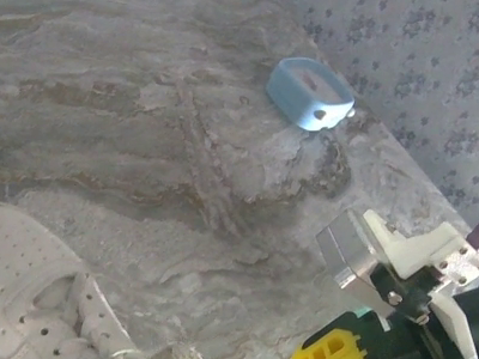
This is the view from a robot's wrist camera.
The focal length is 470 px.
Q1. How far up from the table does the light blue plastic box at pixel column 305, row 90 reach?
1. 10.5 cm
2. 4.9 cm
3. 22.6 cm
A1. 2

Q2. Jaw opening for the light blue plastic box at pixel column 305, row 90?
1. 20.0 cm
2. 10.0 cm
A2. 2

